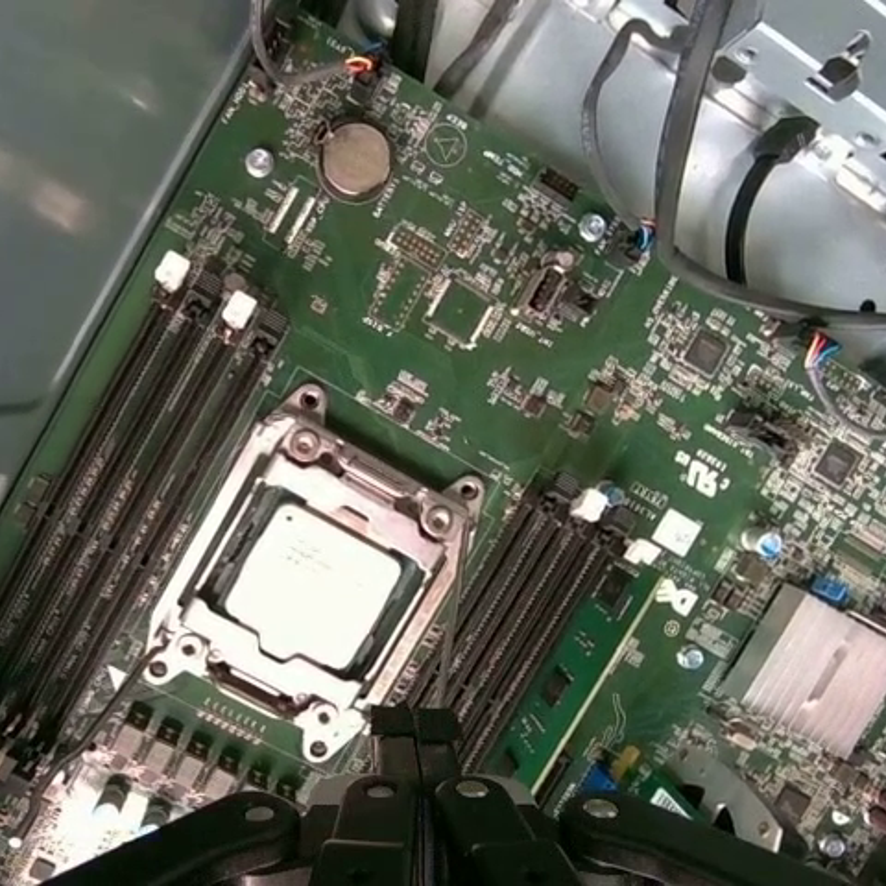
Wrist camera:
Measured from the camera, the cpu cover is 22.0 cm away.
The width across the finned heat sink works out to 4.7 cm.
The depth at the finned heat sink is 23.0 cm.
